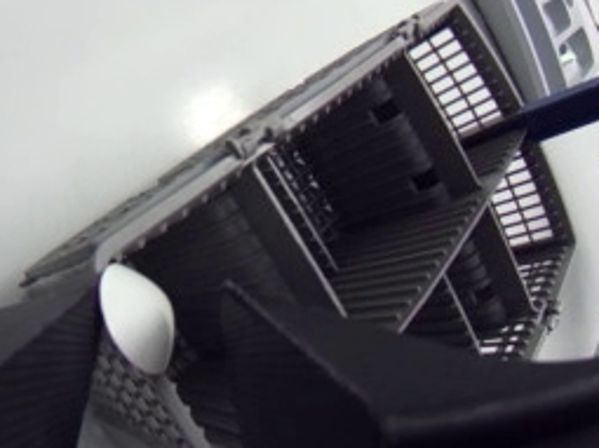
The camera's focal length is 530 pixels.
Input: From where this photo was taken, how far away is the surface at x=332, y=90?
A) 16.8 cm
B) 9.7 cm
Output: A
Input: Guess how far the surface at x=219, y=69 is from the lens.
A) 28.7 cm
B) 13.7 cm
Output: A
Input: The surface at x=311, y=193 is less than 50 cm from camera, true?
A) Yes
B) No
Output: A
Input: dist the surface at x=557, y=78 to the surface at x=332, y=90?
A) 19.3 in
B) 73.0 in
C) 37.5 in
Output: A
